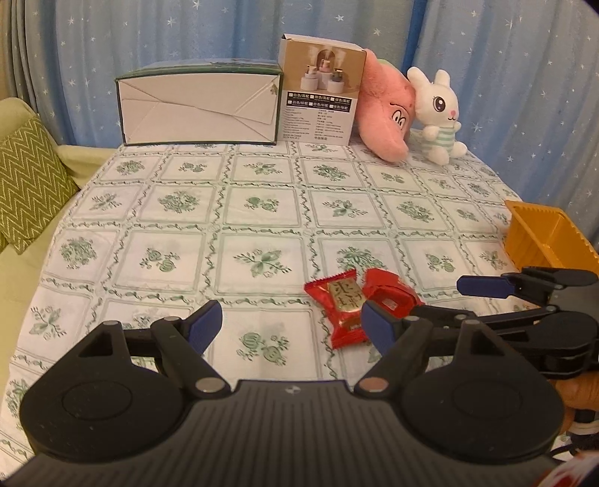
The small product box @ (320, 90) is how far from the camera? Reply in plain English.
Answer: The estimated depth of the small product box @ (320, 90) from the camera is 41.1 cm.
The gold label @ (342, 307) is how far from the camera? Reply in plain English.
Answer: The estimated depth of the gold label @ (342, 307) from the camera is 20.2 cm.
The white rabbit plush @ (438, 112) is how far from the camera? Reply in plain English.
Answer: The estimated depth of the white rabbit plush @ (438, 112) from the camera is 42.0 cm.
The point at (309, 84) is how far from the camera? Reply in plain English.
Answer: The estimated depth of the point at (309, 84) from the camera is 40.2 cm.
